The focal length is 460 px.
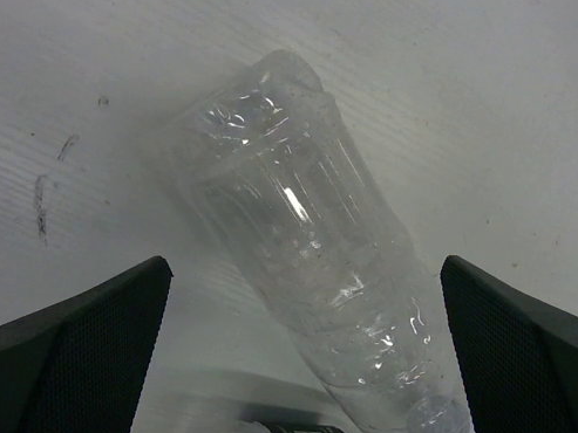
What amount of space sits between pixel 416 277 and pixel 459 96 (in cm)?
9.1

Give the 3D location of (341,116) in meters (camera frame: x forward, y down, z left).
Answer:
(0.201, -0.044, -0.023)

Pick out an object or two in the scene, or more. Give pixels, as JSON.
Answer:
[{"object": "long plain clear bottle", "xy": [317, 261]}]

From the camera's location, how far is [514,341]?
9.3cm

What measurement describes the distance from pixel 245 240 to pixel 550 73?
0.563 ft

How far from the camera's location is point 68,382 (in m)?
0.095

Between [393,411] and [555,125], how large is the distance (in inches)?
6.72

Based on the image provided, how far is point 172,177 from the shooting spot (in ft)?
0.628

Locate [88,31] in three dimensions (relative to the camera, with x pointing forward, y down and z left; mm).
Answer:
(174, -69, 74)

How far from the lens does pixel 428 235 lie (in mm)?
223

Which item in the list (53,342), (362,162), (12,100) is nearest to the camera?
(53,342)

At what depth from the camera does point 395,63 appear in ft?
0.658

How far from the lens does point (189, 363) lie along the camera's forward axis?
21.0 cm

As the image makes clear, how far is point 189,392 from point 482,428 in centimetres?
14.3

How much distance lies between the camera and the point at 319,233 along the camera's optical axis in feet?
0.690

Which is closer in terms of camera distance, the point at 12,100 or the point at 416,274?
the point at 12,100

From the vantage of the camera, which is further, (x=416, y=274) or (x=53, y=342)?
(x=416, y=274)

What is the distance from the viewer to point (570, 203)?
23.8 cm
